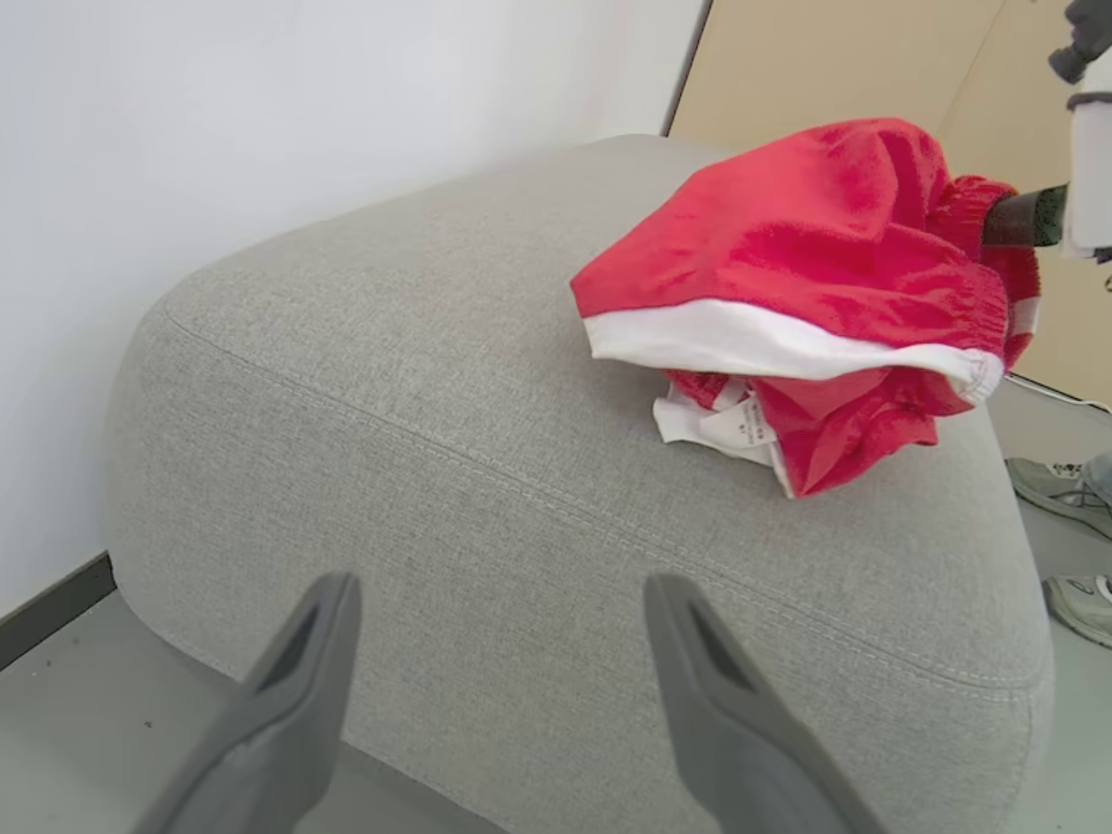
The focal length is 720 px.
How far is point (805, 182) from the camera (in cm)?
30.3
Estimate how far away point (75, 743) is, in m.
0.479
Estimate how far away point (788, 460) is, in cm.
30.6
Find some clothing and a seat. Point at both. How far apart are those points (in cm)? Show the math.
Clothing: pixel (795, 263), depth ≈ 28.9 cm
Seat: pixel (459, 472), depth ≈ 32.5 cm
Gap in the image plane ≈ 16.3 cm
Depth gap = 32.5 - 28.9 = 3.6 cm
Total distance = sqrt(gap in the image plane^2 + depth gap^2) = sqrt(16.3^2 + 3.6^2) = 16.7 cm
